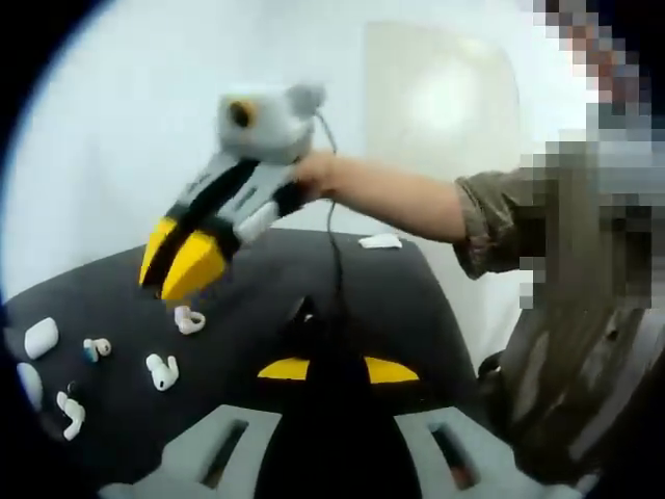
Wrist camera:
What's the z-distance of the spot at pixel (456, 290) from the camera?

26.0 in

Compare the white earphone at pixel (189, 320) with the black table at pixel (373, 301): which one is closer to the camera?

the white earphone

Not the pixel distance, the real one: how far is the black table at pixel (373, 301) from the spot at pixel (236, 106)?

8.7 in

